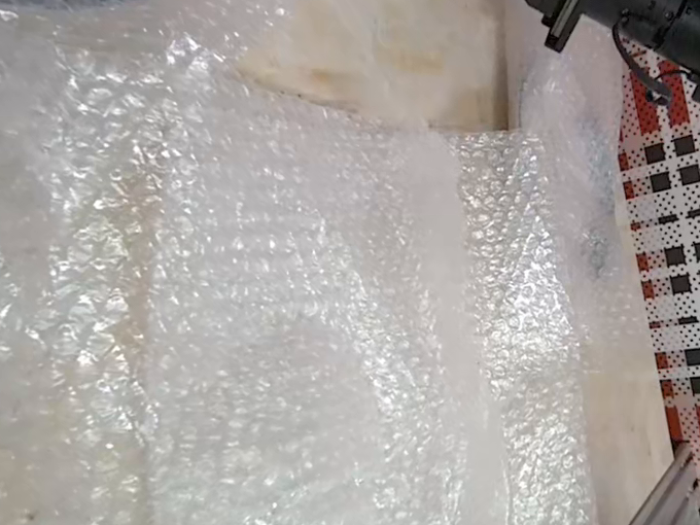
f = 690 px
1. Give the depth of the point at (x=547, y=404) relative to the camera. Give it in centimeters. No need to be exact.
Looks like 49 cm.
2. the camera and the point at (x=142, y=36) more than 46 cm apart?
no
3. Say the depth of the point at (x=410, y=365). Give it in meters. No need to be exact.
It's roughly 0.39 m from the lens.
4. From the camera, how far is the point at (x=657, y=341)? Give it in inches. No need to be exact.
Somewhere near 29 in.
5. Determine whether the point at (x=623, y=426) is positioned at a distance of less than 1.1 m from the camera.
yes
